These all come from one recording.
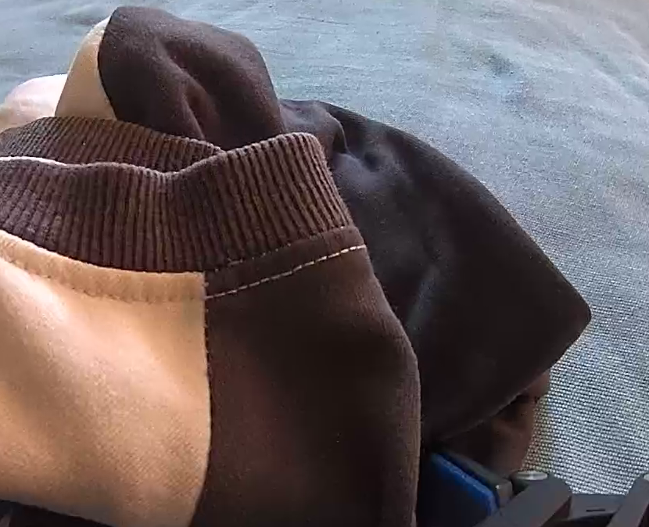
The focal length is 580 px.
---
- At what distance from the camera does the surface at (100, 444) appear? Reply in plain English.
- About 8 centimeters from the camera.
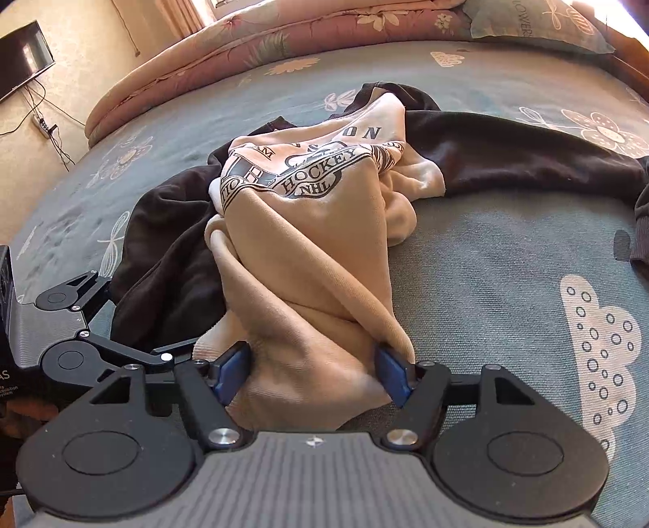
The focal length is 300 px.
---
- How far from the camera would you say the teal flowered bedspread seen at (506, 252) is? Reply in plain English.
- Roughly 19 centimeters.
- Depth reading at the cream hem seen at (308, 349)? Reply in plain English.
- The cream hem seen at (308, 349) sits about 12 centimeters away.
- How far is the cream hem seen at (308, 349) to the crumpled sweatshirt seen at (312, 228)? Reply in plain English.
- Roughly 6 centimeters in a straight line.
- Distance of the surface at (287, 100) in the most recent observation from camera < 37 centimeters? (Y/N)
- N
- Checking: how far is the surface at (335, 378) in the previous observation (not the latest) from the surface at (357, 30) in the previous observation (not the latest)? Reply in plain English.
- Estimated: 31 centimeters.
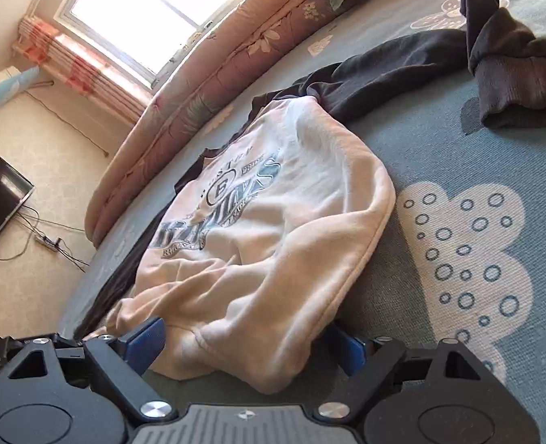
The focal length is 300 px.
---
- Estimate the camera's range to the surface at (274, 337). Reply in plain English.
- Around 13 centimeters.
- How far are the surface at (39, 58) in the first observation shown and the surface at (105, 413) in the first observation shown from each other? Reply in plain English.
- Approximately 37 centimeters.
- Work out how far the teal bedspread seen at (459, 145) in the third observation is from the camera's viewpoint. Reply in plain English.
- Maybe 16 centimeters.
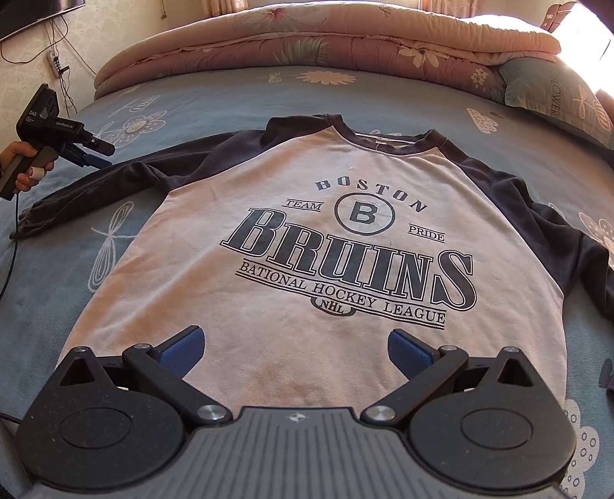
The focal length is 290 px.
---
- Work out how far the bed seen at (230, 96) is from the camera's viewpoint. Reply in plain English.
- Its depth is about 56 centimeters.
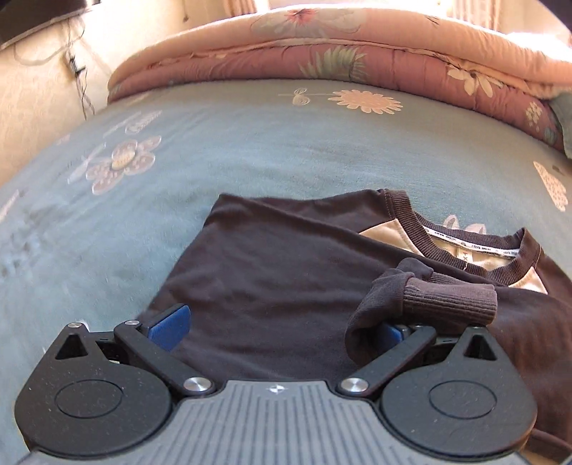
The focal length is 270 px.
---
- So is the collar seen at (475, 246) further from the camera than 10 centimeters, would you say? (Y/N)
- Y
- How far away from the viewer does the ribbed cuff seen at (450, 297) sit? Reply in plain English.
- Roughly 9 centimeters from the viewpoint.
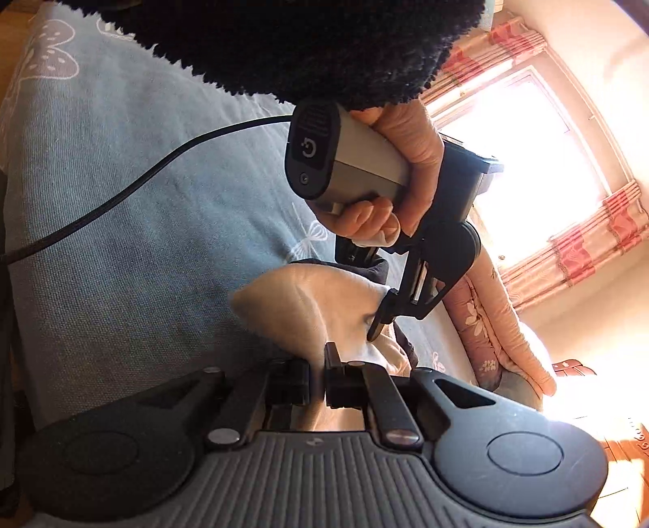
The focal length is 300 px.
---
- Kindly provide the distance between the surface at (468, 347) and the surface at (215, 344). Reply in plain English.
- About 98 centimeters.
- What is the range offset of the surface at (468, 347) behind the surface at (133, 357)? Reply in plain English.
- 81 centimeters behind.
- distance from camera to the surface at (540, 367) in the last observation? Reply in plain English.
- Somewhere near 85 centimeters.
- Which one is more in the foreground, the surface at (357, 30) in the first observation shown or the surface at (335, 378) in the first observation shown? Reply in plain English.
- Should be the surface at (335, 378) in the first observation shown.
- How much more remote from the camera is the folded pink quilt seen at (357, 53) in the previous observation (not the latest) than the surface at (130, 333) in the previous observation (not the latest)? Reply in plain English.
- That's about 42 centimeters.
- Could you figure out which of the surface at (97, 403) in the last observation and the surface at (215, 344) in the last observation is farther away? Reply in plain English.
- The more distant is the surface at (215, 344) in the last observation.
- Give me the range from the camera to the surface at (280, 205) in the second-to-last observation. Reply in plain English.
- Roughly 26 centimeters from the viewpoint.
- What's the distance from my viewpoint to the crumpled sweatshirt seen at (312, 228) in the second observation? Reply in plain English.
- 14 centimeters from the camera.
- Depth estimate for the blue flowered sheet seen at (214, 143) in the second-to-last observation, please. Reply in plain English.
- Its depth is about 38 centimeters.
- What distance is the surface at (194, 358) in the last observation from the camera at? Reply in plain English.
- Roughly 15 centimeters.
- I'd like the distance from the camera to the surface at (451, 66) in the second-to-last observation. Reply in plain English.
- That's 42 centimeters.
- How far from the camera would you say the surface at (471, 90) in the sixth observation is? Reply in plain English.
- I'd say 200 centimeters.
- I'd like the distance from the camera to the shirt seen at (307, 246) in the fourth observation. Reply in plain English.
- I'd say 26 centimeters.
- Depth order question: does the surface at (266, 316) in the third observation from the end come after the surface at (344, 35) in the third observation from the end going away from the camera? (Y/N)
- N
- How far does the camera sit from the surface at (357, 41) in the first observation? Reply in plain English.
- It's roughly 35 centimeters from the lens.
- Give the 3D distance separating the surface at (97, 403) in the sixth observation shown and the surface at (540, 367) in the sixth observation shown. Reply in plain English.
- Close to 122 centimeters.
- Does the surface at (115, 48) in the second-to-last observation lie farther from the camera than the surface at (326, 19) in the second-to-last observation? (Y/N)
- Y
